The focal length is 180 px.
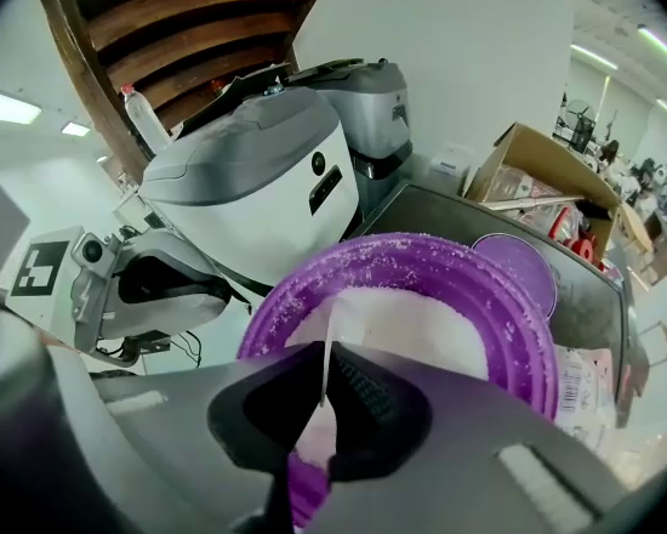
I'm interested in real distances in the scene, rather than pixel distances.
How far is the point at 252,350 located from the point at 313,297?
0.058 meters

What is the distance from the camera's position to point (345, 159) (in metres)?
0.468

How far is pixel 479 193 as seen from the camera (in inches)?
19.37

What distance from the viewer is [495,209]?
1.279ft

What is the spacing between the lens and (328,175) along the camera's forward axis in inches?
16.10

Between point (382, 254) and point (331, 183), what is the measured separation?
1.218ft

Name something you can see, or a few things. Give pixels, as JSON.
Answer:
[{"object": "thin white scoop handle", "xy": [328, 367]}, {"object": "purple lid", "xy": [514, 267]}]

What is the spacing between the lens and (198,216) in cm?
28.1

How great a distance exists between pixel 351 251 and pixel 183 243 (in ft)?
0.423

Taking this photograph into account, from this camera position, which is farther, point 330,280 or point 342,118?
point 342,118

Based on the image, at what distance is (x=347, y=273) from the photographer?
0.134 metres

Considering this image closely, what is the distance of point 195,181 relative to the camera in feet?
0.786

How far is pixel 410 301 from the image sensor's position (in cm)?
15.0

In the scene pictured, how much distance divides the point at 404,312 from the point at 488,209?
0.328m

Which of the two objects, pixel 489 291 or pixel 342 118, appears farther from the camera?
pixel 342 118

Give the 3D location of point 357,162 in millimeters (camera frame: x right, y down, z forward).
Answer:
(113, -488, 771)

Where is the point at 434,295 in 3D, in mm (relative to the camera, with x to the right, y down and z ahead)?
(82, 24, 139)
